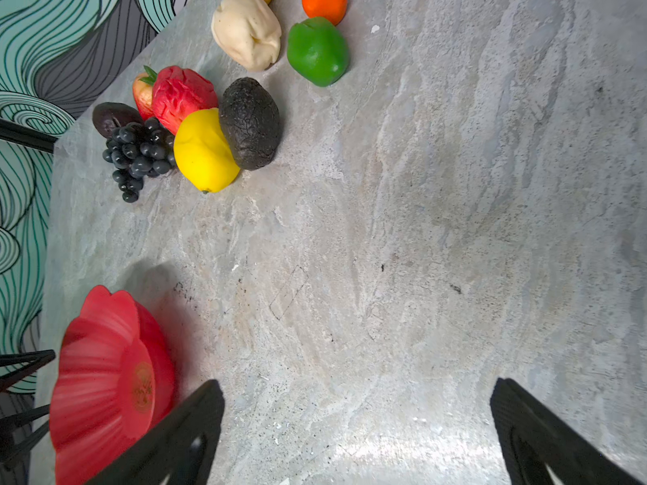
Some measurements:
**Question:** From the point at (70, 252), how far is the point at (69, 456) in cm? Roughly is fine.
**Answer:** 36 cm

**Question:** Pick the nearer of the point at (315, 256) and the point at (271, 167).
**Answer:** The point at (315, 256)

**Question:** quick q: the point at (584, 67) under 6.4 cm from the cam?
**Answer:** No

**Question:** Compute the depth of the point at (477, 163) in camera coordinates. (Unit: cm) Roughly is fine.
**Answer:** 19 cm

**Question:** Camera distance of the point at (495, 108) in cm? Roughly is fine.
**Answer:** 19 cm

